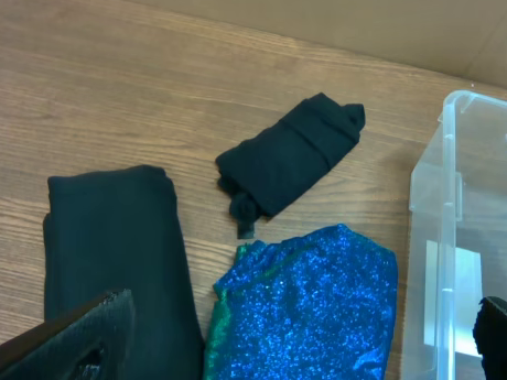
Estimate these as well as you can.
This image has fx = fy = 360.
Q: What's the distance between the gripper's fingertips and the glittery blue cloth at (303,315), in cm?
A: The fingertips are 24.1 centimetres from the glittery blue cloth at (303,315).
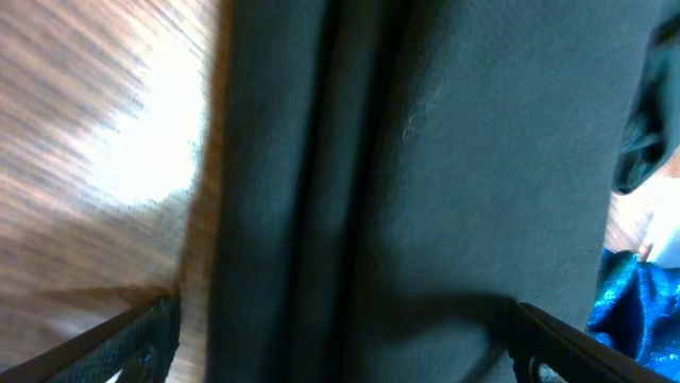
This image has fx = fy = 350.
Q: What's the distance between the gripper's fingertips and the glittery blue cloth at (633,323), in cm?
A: The fingertips are 16.5 centimetres from the glittery blue cloth at (633,323).
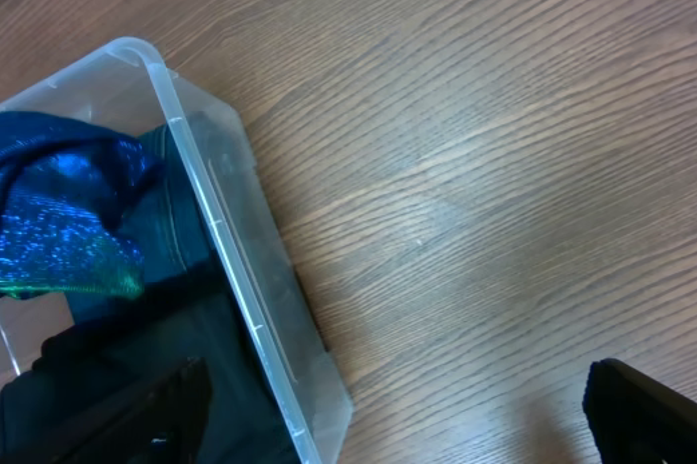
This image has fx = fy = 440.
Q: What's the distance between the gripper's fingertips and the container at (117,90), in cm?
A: The fingertips are 38.1 centimetres from the container at (117,90).
